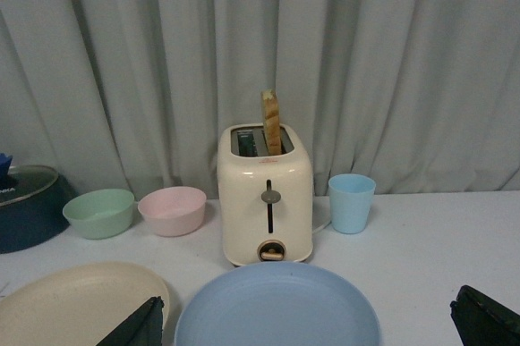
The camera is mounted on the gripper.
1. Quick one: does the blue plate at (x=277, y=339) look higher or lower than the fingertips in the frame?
lower
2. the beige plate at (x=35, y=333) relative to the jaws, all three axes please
28.5 cm left / 26.2 cm down / 22.2 cm forward
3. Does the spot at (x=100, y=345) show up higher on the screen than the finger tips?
no
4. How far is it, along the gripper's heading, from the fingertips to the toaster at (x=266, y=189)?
approximately 33.1 cm
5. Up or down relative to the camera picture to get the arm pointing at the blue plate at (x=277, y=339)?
down
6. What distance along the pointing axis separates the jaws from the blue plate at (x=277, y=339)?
approximately 20.8 cm
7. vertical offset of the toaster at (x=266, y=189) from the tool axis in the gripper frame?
12.3 cm down
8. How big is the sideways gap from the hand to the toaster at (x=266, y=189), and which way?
0.8 cm left
